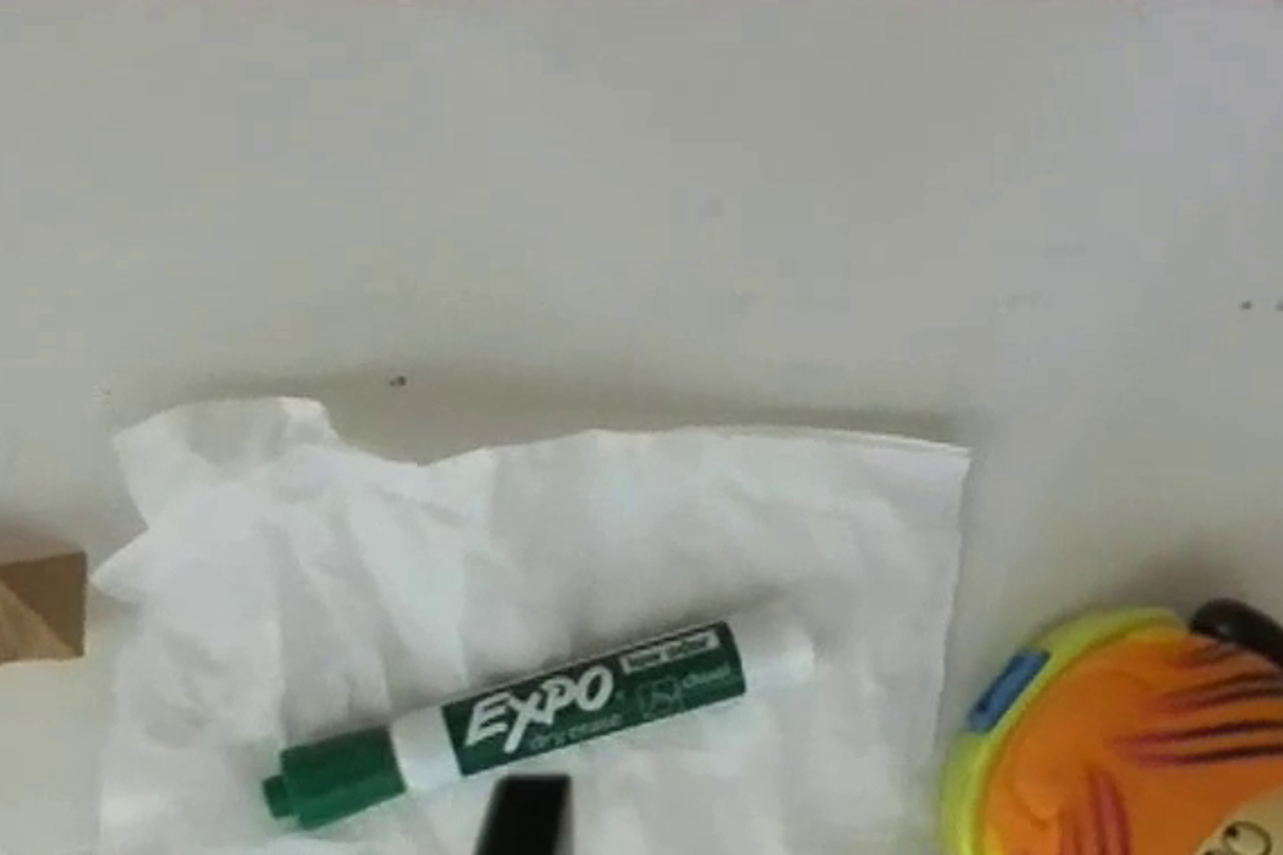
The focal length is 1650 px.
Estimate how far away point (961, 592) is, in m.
0.38
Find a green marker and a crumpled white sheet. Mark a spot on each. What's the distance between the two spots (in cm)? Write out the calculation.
Green marker: pixel (542, 723), depth ≈ 34.7 cm
Crumpled white sheet: pixel (819, 535), depth ≈ 36.6 cm
Gap across the image ≈ 7.2 cm
Depth gap = 36.6 − 34.7 = 1.9 cm
Distance = √(gap across the image² + depth gap²) = √(7.2² + 1.9²) = 7.4 cm
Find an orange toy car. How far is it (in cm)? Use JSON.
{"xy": [1160, 806], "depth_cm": 33.1}
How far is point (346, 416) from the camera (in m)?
0.35
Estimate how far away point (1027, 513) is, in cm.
37.8
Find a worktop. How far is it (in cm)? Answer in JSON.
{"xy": [618, 197], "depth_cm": 35.7}
